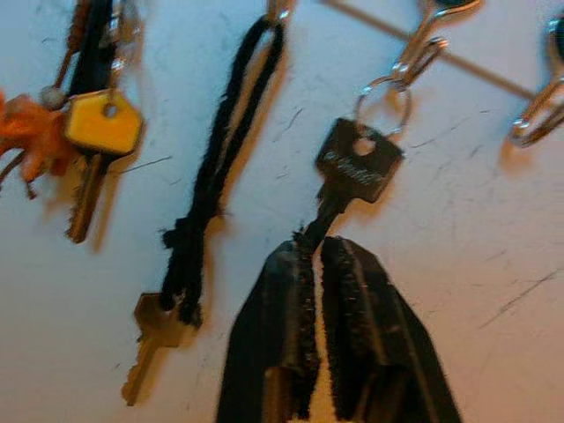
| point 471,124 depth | 110 millimetres |
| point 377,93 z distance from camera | 110 millimetres |
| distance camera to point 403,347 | 68 millimetres |
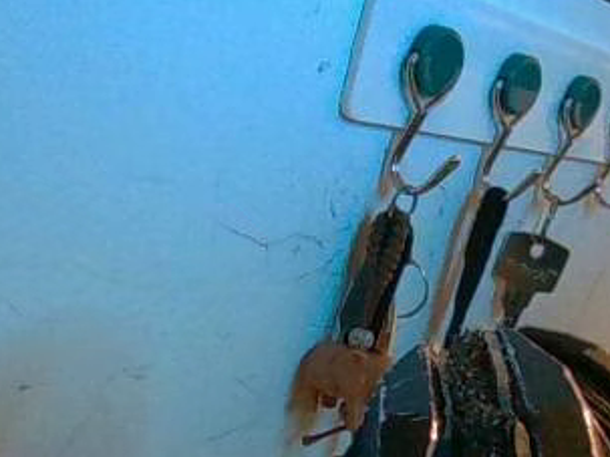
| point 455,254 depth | 251 millimetres |
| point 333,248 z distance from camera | 211 millimetres |
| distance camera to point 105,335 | 172 millimetres |
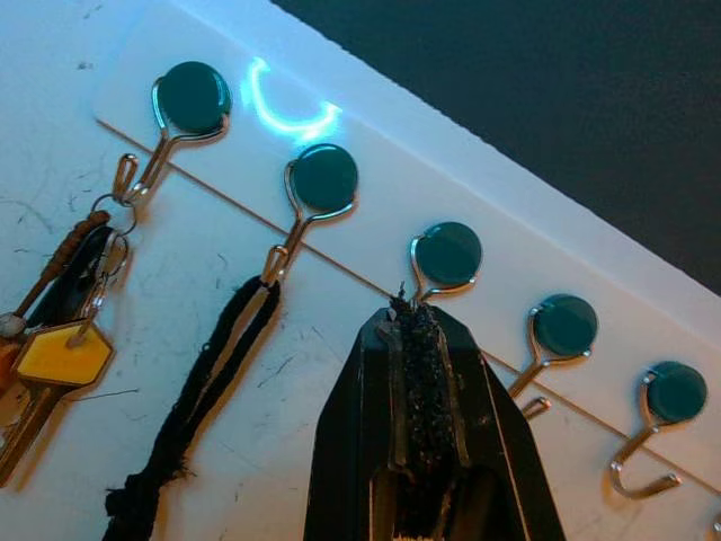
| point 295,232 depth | 134 millimetres |
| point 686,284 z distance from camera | 148 millimetres |
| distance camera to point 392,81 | 143 millimetres |
